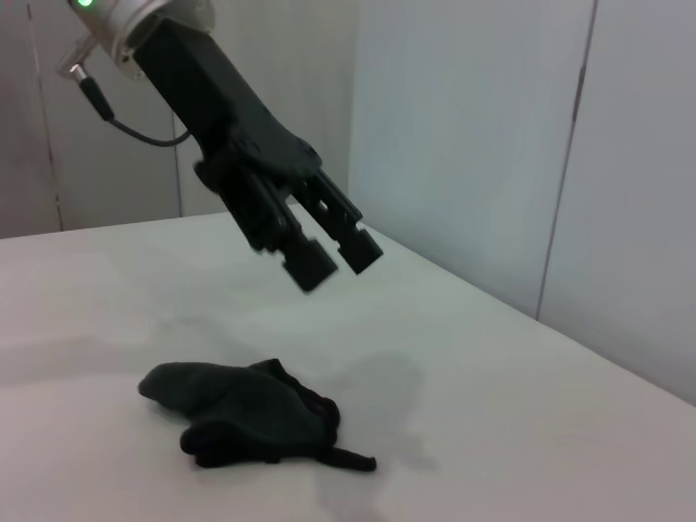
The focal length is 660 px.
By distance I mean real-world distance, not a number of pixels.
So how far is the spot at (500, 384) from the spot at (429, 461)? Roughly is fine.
12 cm
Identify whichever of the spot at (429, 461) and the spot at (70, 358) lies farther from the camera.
The spot at (70, 358)
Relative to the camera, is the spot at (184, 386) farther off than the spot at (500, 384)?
No
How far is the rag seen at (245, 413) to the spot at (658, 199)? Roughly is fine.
37 cm
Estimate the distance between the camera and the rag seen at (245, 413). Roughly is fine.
44 cm
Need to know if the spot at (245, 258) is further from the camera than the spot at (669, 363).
Yes
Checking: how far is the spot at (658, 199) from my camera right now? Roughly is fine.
54 cm
